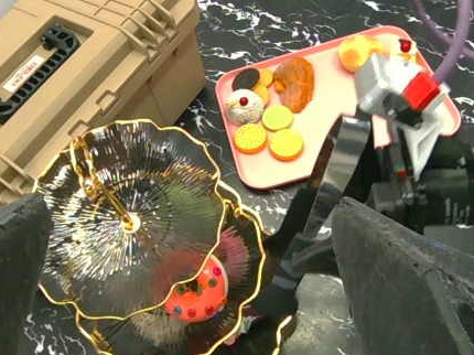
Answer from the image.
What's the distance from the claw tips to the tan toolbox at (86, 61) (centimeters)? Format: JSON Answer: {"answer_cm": 44.0}
